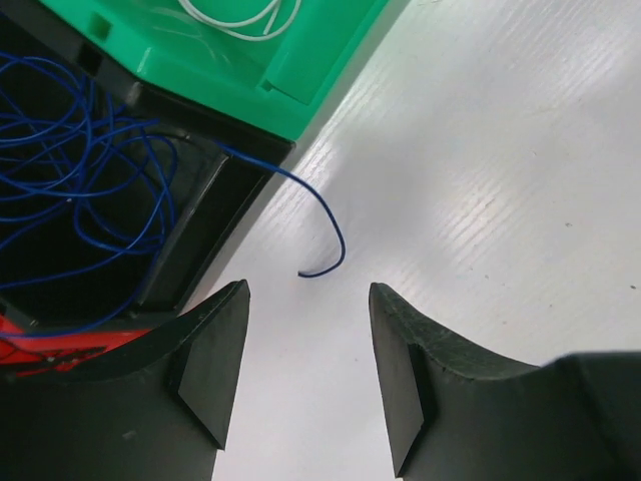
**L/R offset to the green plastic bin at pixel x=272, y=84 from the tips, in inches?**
left 0.5 in

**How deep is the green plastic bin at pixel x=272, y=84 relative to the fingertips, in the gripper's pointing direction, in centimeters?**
4.7 cm

